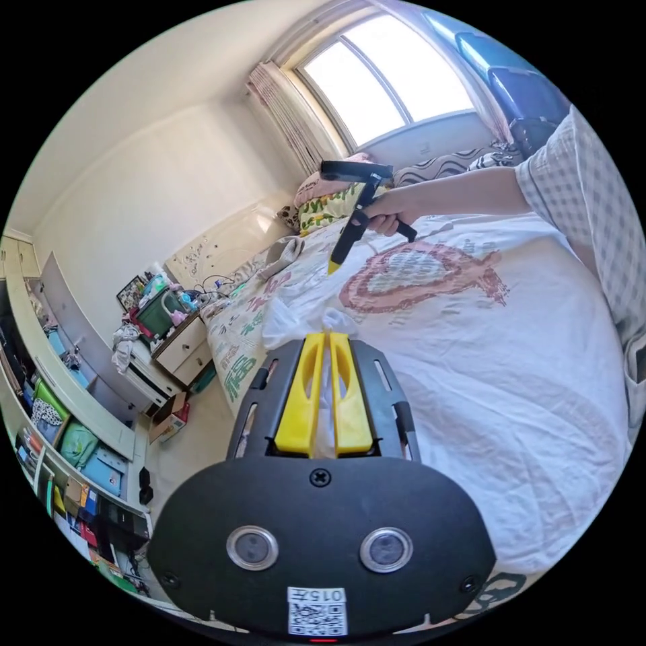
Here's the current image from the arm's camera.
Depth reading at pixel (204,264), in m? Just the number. 1.669
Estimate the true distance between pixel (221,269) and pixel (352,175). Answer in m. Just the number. 1.941
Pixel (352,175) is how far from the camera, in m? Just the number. 0.242
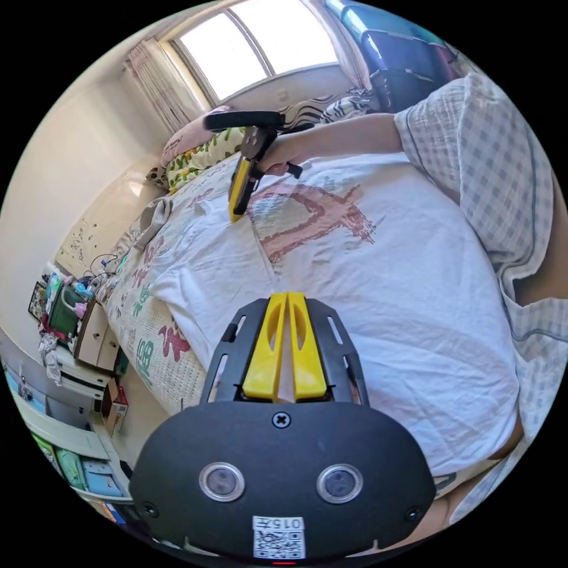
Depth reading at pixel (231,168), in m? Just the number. 0.643
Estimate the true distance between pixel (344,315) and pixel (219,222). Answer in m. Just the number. 0.338
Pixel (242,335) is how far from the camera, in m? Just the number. 0.085
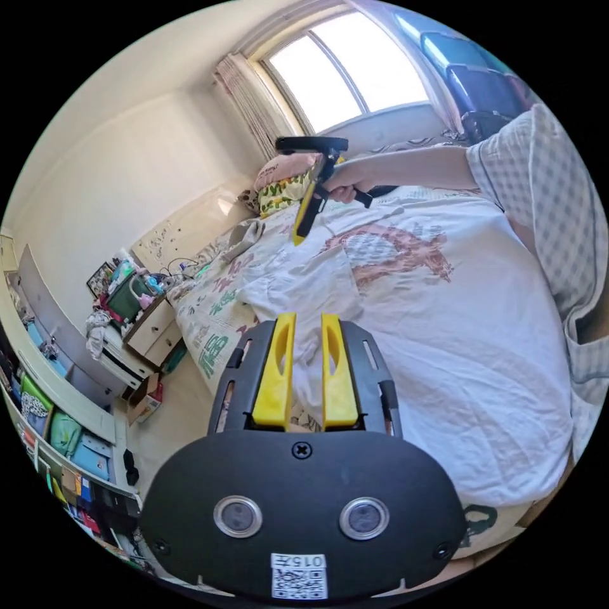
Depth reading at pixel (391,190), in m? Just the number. 0.593
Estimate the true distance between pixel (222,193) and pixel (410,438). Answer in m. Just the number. 2.551
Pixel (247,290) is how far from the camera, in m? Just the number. 0.447
